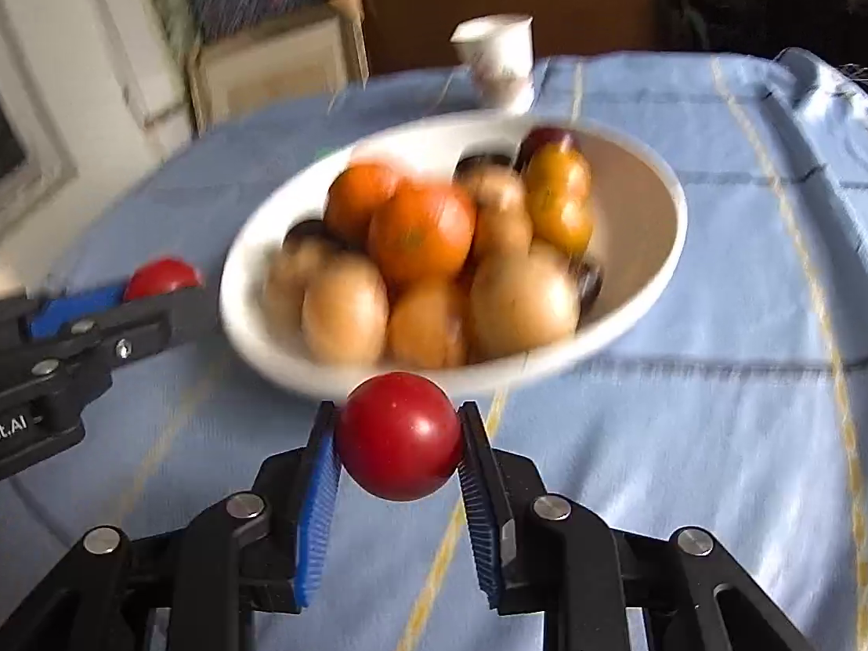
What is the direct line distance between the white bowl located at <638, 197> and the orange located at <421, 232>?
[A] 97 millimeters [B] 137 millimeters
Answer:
[B]
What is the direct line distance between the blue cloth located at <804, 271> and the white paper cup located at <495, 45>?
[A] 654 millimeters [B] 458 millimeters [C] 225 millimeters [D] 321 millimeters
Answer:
[D]
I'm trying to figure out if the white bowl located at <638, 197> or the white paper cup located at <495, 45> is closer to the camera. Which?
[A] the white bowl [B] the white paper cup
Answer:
[A]
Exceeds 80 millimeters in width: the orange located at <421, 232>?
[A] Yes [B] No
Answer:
[B]
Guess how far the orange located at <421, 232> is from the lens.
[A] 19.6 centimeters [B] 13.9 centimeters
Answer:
[A]
